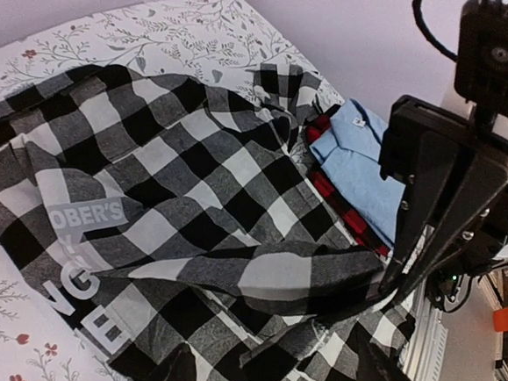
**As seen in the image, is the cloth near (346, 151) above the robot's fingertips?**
Yes.

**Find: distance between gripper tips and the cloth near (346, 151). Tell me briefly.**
Distance is 14.8 inches.

